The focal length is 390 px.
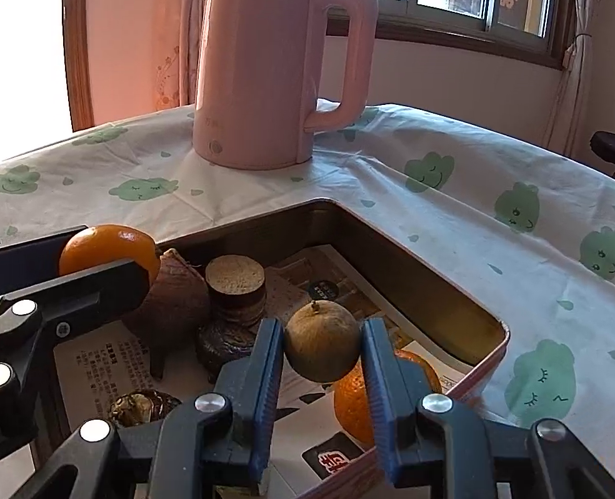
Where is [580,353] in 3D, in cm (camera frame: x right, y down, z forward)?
(17.3, 6.9, 19.3)

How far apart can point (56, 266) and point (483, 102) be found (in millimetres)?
1805

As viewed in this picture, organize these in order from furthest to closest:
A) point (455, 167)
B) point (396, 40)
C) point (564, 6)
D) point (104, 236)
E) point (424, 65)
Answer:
point (564, 6) > point (424, 65) > point (396, 40) > point (455, 167) > point (104, 236)

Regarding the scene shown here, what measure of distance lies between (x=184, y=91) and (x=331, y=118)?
0.663m

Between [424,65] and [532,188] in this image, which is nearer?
[532,188]

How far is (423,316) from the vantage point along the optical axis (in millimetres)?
209

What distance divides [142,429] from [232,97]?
13.25 inches

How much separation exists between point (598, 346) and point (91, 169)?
468mm

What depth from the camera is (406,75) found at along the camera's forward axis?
128.4cm

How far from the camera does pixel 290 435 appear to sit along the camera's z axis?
6.25 inches

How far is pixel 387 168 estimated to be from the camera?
370 millimetres

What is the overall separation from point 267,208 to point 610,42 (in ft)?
8.058

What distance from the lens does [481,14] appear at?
139.4cm

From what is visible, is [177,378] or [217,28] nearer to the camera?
[177,378]

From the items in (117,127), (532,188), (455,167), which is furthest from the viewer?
(117,127)

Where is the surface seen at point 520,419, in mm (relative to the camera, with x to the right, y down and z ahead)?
(109, 90, 162)

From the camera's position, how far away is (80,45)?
774mm

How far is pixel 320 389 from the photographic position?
181mm

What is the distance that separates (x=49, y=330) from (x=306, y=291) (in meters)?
0.167

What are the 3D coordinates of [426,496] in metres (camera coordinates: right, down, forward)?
(0.050, 0.107, 0.134)

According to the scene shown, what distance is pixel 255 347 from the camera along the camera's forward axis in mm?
105

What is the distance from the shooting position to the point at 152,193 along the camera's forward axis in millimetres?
334
